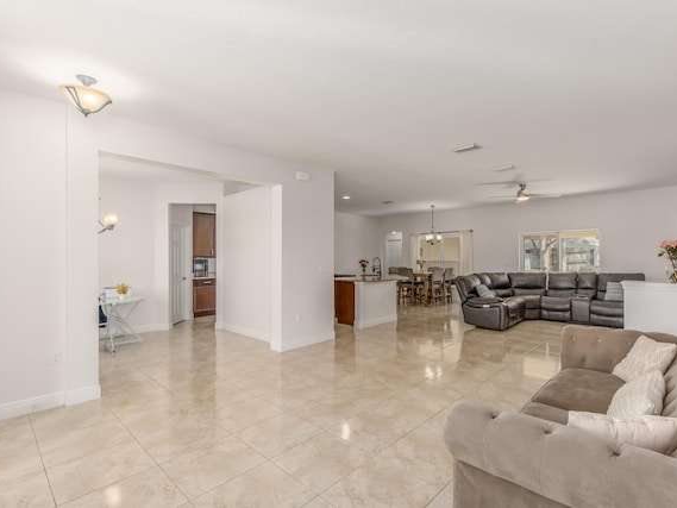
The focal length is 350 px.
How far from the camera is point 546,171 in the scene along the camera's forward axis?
573 cm

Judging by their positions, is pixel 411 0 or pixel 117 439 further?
pixel 117 439

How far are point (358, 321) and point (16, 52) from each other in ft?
18.5

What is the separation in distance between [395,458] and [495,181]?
5563 millimetres

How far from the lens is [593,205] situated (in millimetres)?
8066

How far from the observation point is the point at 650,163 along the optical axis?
5216 mm

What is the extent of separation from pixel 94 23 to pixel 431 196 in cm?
708

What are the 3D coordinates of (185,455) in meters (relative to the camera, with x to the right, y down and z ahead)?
(-1.06, 1.40, 2.49)

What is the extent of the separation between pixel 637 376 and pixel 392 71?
2.83 metres

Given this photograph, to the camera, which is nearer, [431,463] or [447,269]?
[431,463]

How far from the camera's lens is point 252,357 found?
4863 mm

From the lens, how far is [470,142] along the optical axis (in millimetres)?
4313

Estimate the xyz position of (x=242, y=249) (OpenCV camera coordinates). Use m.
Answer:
(-1.70, -0.09, 6.32)

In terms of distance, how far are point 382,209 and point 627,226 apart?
19.5ft

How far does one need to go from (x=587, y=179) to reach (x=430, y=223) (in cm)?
517

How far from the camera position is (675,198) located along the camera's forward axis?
22.8 feet

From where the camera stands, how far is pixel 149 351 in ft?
17.0

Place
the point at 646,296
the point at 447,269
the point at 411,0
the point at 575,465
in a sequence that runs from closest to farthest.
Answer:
the point at 575,465, the point at 411,0, the point at 646,296, the point at 447,269

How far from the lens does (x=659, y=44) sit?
2.28 metres

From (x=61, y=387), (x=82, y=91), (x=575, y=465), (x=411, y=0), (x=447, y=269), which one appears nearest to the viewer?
(x=575, y=465)

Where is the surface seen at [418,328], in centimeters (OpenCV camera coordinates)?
(153, 143, 666)

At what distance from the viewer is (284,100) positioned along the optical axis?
3.23 metres

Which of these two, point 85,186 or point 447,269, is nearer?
point 85,186
